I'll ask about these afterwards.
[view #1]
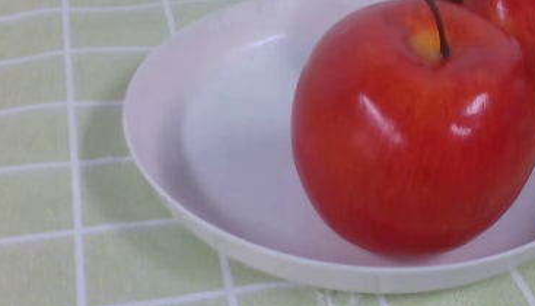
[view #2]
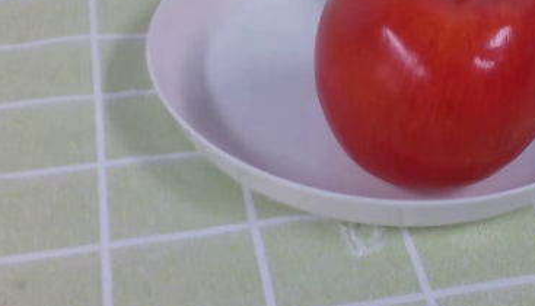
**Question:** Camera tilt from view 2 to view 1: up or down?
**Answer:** Up.

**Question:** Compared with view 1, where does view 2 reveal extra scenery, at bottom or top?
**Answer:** Bottom.

